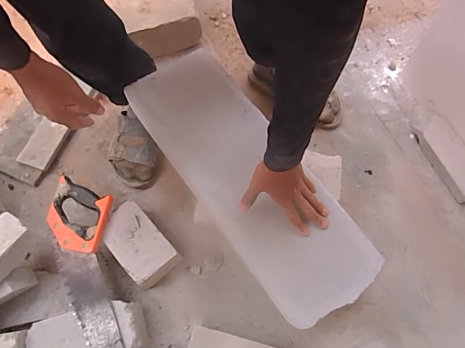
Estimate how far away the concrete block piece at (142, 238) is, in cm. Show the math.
Edge pixels: (112, 212), (165, 275)
True size ~ 17.0 cm
Size in pixels = sqrt((165 - 112)**2 + (275 - 212)**2) = 82 px
Focal length ~ 360 px
Depth = focal length * true size / size in pixels = 360 * 17.0 / 82 = 74.6 cm
